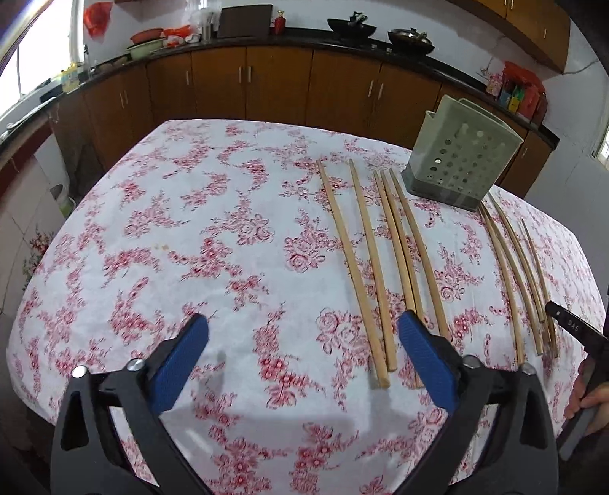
Identify the one closer to the camera: point (326, 431) or point (389, 68).
point (326, 431)
Give an estimate of the distance between the floral tablecloth at (190, 228) and point (365, 143). [m]
It may not be in the frame, in which case answer "N/A".
0.297
Where in the image do you see a grey-green perforated utensil holder, and how far from the camera (in m)? It may not be in the frame, in which case answer "N/A".
(462, 160), 0.229 metres
